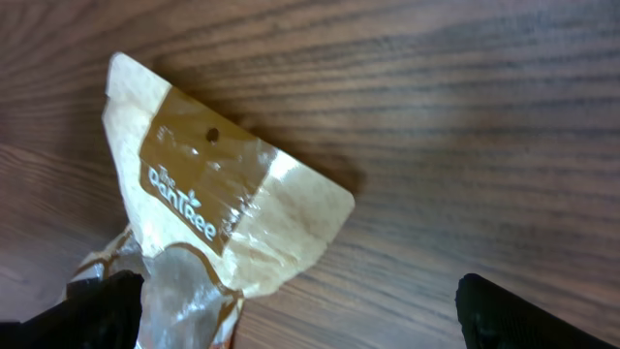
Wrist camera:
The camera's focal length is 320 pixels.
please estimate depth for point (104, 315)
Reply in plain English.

Point (104, 315) appears at a camera distance of 7.7 centimetres.

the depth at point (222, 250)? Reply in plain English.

Looking through the camera, point (222, 250) is about 16.4 centimetres away.

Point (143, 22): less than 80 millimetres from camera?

No

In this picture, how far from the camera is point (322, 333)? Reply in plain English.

The camera is separated from point (322, 333) by 19.6 centimetres.

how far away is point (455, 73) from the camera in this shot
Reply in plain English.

Point (455, 73) has a depth from the camera of 13.2 centimetres.

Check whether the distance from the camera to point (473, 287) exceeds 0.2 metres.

No

